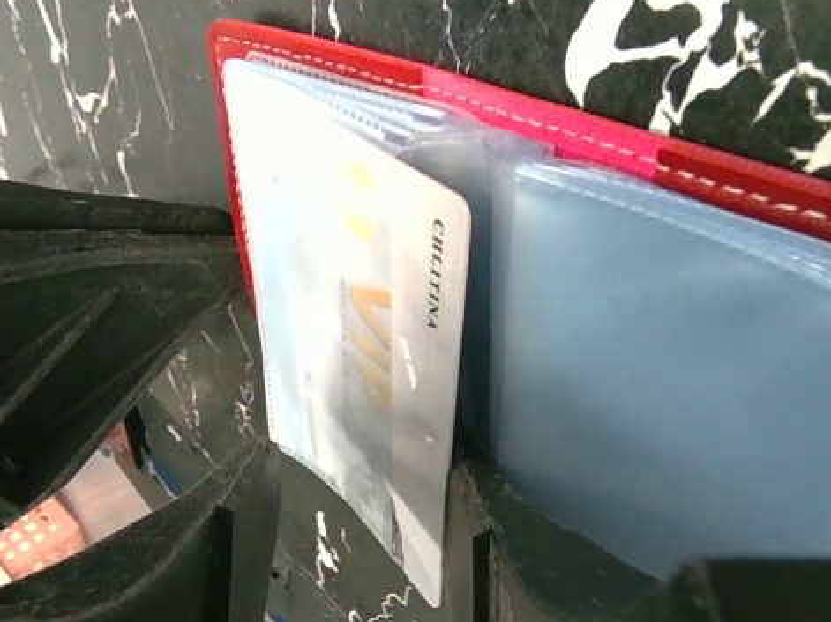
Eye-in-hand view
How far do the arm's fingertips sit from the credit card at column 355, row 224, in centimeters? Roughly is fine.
approximately 5 centimeters

